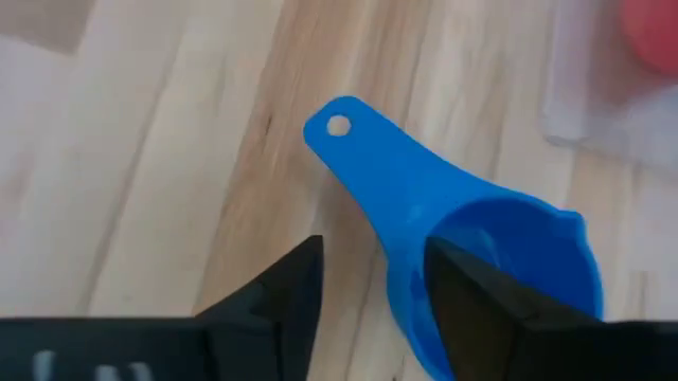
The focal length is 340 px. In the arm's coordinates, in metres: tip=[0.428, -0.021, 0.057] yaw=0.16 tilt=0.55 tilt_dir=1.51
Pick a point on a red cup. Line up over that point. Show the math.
Red cup: pixel (643, 26)
Going straight down, the gripper lands at: (348, 255)
Error right in the image ~ 0.159 m
Error up in the image ~ 0.123 m
Image right, in the arm's axes = (cos(yaw), sin(yaw)) = (cos(0.16), sin(0.16)) = (0.987, 0.159)
Image up, in the arm's axes = (-sin(yaw), cos(yaw)) = (-0.159, 0.987)
Move = error right * image right + error up * image up = 0.159 * (0.987, 0.159) + 0.123 * (-0.159, 0.987) = (0.137, 0.147) m
New position = tip + move = (0.428, -0.021) + (0.137, 0.147) = (0.565, 0.126) m
Distance to move = sqrt(0.137**2 + 0.147**2) = 0.201 m
Already lined up (within 0.02 m)? 0.201 >= 0.02, so no
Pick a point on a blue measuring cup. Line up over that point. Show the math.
Blue measuring cup: pixel (422, 199)
Going straight down, the gripper lands at: (348, 255)
Error right in the image ~ 0.019 m
Error up in the image ~ 0.020 m
Image right, in the arm's axes = (cos(yaw), sin(yaw)) = (cos(0.16), sin(0.16)) = (0.987, 0.159)
Image up, in the arm's axes = (-sin(yaw), cos(yaw)) = (-0.159, 0.987)
Move = error right * image right + error up * image up = 0.019 * (0.987, 0.159) + 0.020 * (-0.159, 0.987) = (0.016, 0.023) m
New position = tip + move = (0.428, -0.021) + (0.016, 0.023) = (0.444, 0.002) m
Distance to move = sqrt(0.016**2 + 0.023**2) = 0.028 m
Already lined up (within 0.02 m)? 0.028 >= 0.02, so no
